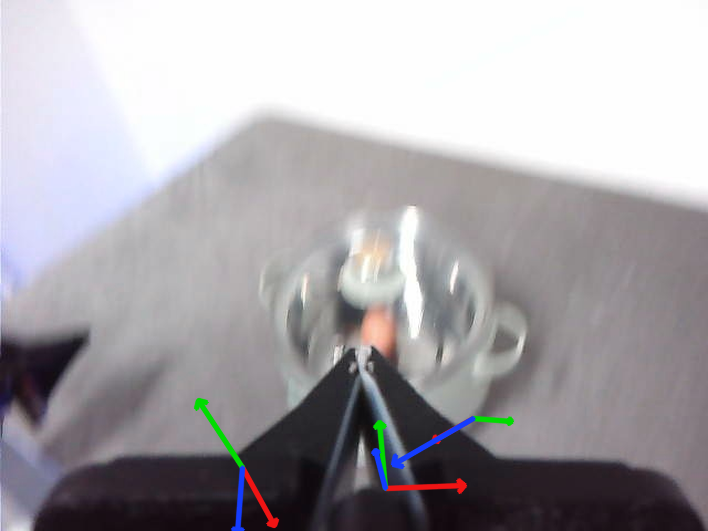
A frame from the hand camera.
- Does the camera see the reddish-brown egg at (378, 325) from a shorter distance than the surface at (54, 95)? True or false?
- true
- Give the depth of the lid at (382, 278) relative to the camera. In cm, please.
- 49.0 centimetres
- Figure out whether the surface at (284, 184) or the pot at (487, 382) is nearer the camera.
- the pot at (487, 382)
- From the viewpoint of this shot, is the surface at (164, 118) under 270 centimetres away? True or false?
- true
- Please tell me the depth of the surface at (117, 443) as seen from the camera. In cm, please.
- 59.9 centimetres
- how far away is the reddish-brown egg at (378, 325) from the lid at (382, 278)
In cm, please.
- 7.0 centimetres
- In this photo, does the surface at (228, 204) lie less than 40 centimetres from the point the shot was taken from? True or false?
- false
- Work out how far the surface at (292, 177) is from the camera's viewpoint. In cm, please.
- 95.7 centimetres
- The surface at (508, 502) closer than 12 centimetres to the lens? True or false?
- true
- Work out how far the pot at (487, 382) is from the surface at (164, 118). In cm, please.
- 116.7 centimetres
